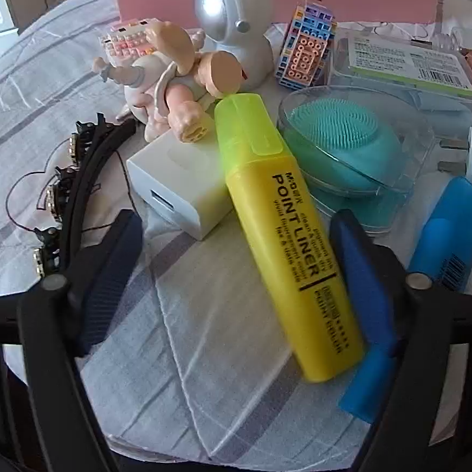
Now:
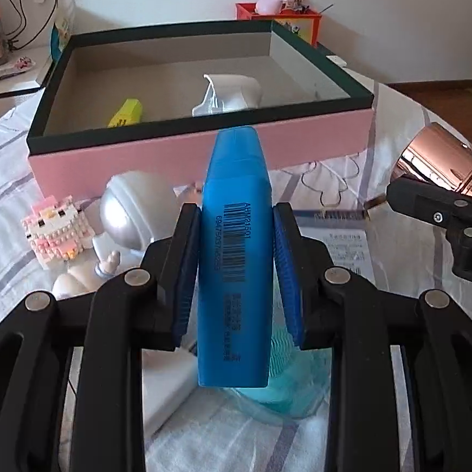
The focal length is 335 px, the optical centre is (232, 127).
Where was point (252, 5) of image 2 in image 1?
out of view
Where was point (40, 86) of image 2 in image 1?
hidden
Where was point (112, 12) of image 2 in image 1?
out of view
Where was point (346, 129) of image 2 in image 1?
out of view
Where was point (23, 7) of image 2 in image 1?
out of view
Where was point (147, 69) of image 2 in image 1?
out of view
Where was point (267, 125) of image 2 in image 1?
out of view
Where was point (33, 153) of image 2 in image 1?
out of view
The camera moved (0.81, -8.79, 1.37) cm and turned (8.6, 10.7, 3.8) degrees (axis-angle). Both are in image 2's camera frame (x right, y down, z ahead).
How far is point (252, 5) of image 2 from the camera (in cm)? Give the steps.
In image 1: out of view, so can't triangulate
Estimated depth ≈ 141.6 cm
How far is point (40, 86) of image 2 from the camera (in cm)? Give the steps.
In image 1: hidden, so can't triangulate
Estimated depth ≈ 100.0 cm
